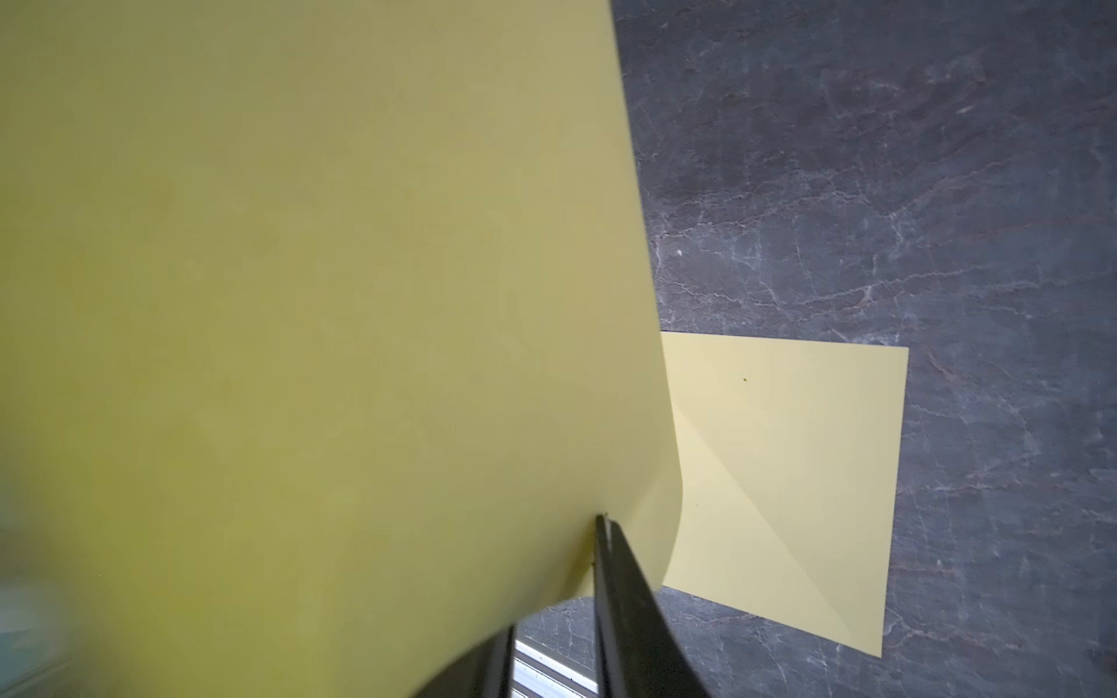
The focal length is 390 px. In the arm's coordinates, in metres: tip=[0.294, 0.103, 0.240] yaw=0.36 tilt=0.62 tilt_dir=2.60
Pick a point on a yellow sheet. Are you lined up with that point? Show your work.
Yellow sheet: pixel (789, 413)
Spot straight below the gripper: (671, 410)
Error right in the image ≈ 0.081 m
Error up in the image ≈ 0.004 m
Image right, in the arm's axes = (cos(yaw), sin(yaw)) = (cos(0.36), sin(0.36)) = (0.936, 0.352)
Image up, in the arm's axes = (-sin(yaw), cos(yaw)) = (-0.352, 0.936)
Move = error right × image right + error up × image up = 0.081 × (0.936, 0.352) + 0.004 × (-0.352, 0.936) = (0.074, 0.032) m
Target = tip + move = (0.294, 0.103) + (0.074, 0.032) = (0.368, 0.135) m
Distance to move = √(0.074² + 0.032²) = 0.081 m
Lined up (within 0.02 m)? 0.081 ≥ 0.02, so no
